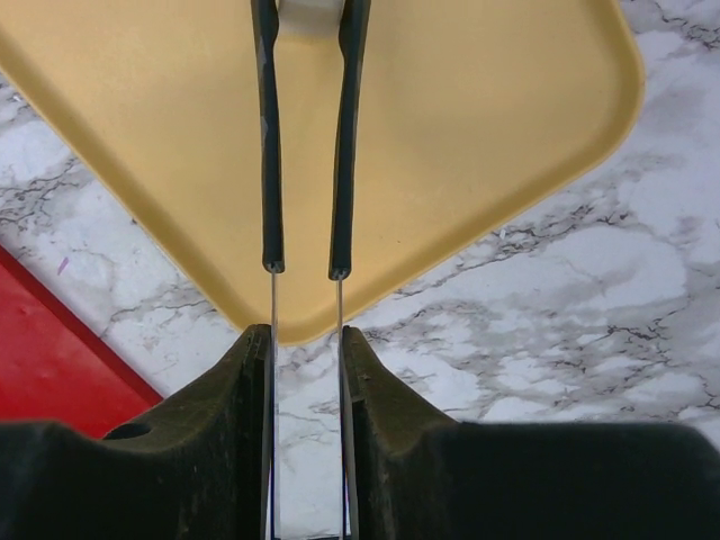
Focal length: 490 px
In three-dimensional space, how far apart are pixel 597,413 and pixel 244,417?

28.2cm

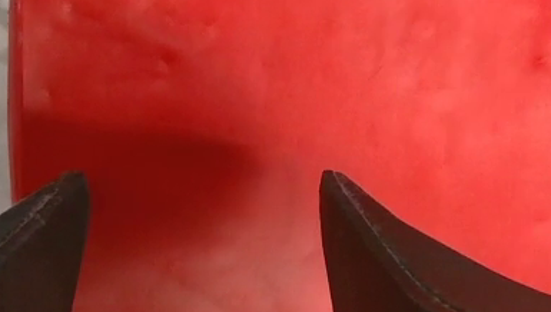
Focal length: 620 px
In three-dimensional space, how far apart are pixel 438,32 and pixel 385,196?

4.9cm

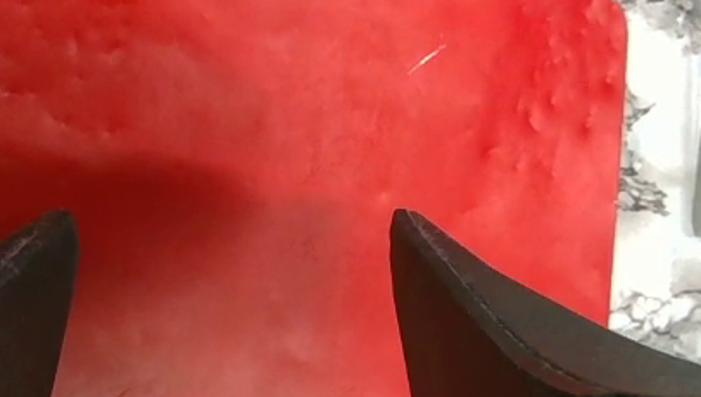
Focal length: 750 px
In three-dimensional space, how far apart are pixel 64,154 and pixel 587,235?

14.7cm

